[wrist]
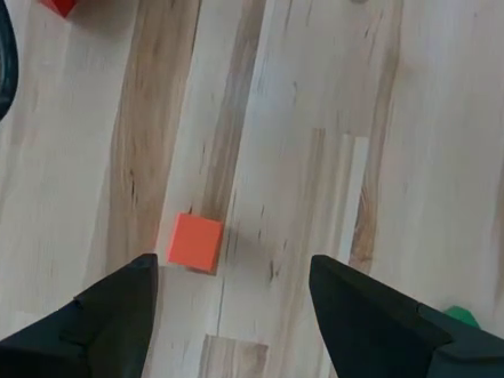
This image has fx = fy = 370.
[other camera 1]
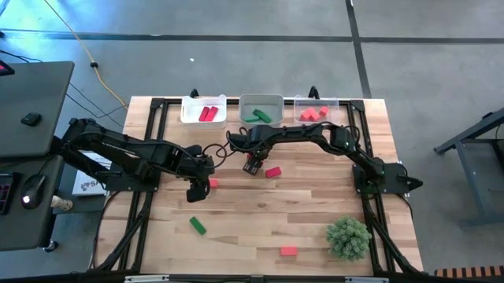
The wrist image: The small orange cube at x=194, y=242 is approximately 3.0 cm in width.
